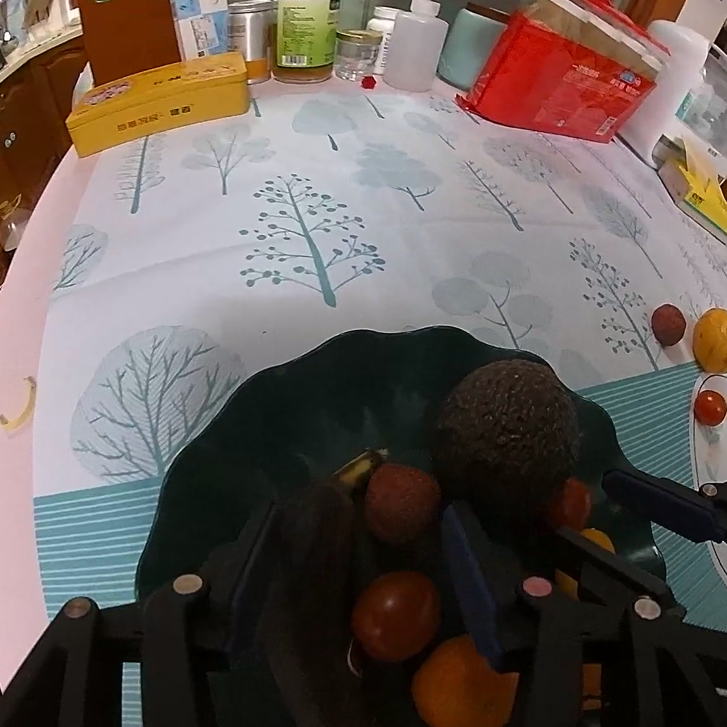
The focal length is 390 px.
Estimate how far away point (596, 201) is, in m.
0.301
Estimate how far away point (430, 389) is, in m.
0.175
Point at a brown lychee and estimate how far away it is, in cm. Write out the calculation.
Location: (400, 502)
Edges: (389, 544), (412, 466)
Apparent size = sqrt((412 - 389)^2 + (544 - 466)^2) = 81 px
True size: about 3.0 cm
Distance = focal length * true size / apparent size = 390 * 3.0 / 81 = 14.4 cm
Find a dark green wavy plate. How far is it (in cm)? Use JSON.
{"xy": [296, 415], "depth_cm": 15.9}
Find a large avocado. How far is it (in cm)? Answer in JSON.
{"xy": [505, 427], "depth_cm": 12.7}
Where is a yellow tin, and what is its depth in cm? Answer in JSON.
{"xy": [160, 104], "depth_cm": 23.9}
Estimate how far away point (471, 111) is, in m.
0.336
